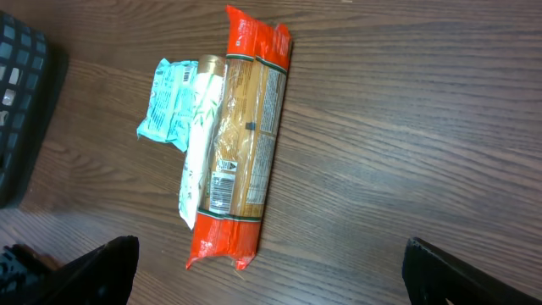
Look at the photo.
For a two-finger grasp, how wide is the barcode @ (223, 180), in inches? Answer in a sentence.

Measured across, the barcode @ (223, 180) comes to 1.0 inches.

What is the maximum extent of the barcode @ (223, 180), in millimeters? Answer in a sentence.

The physical length of the barcode @ (223, 180) comes to roughly 43 millimeters.

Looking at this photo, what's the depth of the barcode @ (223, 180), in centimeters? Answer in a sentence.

From the viewpoint of this photo, the barcode @ (223, 180) is 30.4 centimeters away.

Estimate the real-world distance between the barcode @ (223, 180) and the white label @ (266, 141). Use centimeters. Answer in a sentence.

The segment joining the barcode @ (223, 180) and the white label @ (266, 141) has a length of 6.9 centimeters.

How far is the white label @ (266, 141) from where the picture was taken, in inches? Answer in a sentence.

Relative to the camera, the white label @ (266, 141) sits at a depth of 12.8 inches.

